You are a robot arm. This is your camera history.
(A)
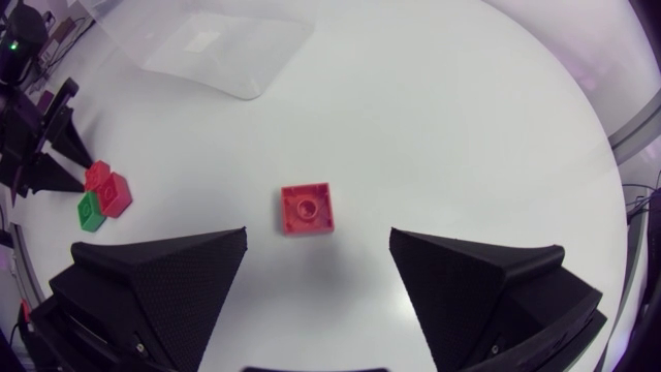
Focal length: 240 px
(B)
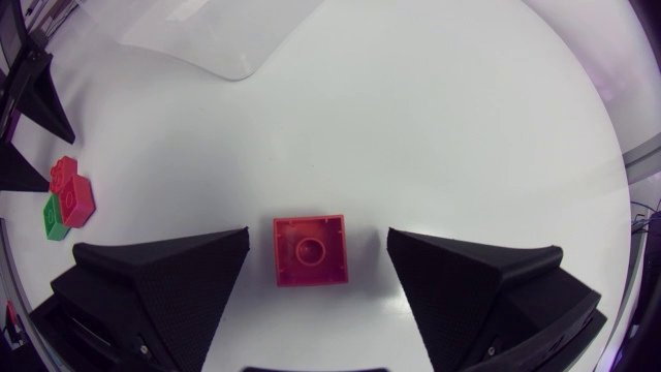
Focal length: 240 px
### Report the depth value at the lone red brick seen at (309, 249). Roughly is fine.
102 mm

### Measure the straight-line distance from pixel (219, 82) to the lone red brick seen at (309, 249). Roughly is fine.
129 mm

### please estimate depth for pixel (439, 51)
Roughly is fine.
162 mm

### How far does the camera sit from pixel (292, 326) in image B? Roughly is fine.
109 mm

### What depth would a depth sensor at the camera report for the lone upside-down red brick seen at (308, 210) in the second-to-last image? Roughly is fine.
155 mm

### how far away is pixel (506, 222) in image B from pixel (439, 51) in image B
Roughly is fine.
147 mm

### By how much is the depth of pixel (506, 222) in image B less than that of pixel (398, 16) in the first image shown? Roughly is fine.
135 mm

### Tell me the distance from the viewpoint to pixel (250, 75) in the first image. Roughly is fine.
218 mm

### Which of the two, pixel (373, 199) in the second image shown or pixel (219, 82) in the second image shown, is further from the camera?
Pixel (219, 82) in the second image shown

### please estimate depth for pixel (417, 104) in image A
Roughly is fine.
203 mm

